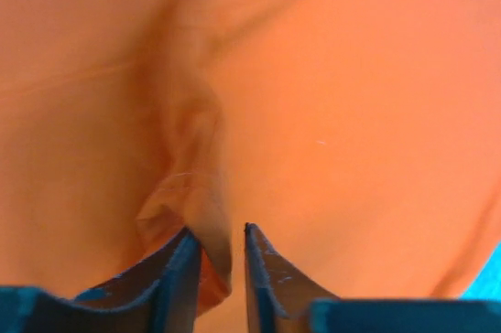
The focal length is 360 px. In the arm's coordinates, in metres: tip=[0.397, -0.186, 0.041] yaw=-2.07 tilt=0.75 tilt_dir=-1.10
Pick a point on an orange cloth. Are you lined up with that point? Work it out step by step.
Orange cloth: at (341, 108)
Going straight down, the gripper lands at: (222, 230)
Gap right in the picture ≈ 0.083 m
Gap up in the picture ≈ 0.045 m
Picture right, in the arm's axes = (cos(yaw), sin(yaw)) = (cos(-2.07), sin(-2.07)) = (-0.479, -0.878)
Picture up, in the arm's axes = (-sin(yaw), cos(yaw)) = (0.878, -0.479)
Move = gap right × picture right + gap up × picture up = 0.083 × (-0.479, -0.878) + 0.045 × (0.878, -0.479) = (0.000, -0.094) m
Goal = tip + move = (0.397, -0.186) + (0.000, -0.094) = (0.397, -0.280) m
Distance to move = √(0.000² + (-0.094)²) = 0.094 m
Lined up (within 0.02 m)? 0.094 ≥ 0.02, so no
